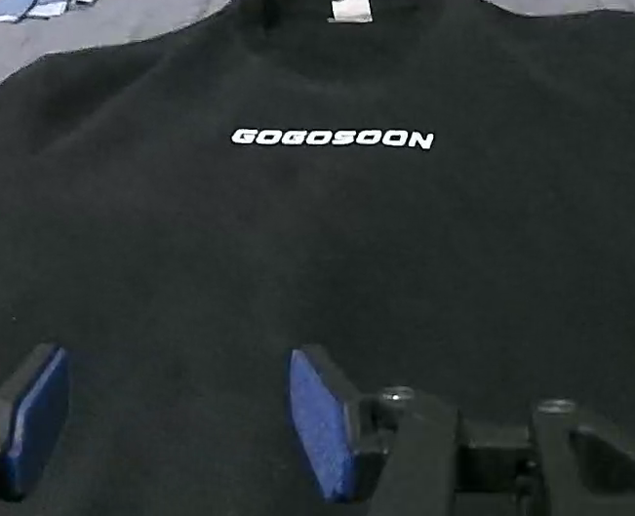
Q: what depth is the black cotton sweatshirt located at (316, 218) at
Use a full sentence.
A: The black cotton sweatshirt located at (316, 218) sits 16.1 in from the camera.
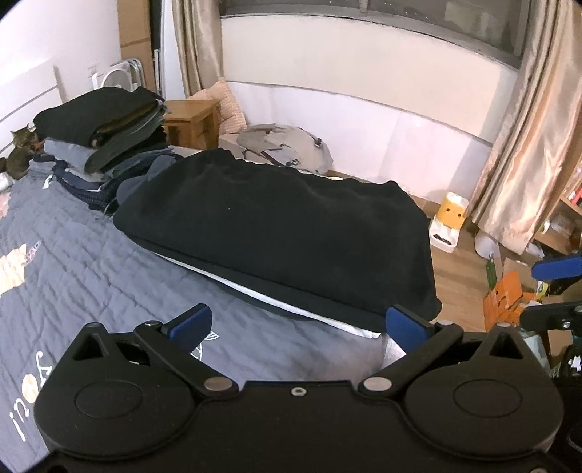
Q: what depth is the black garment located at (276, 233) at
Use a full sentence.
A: The black garment located at (276, 233) sits 15.2 in from the camera.
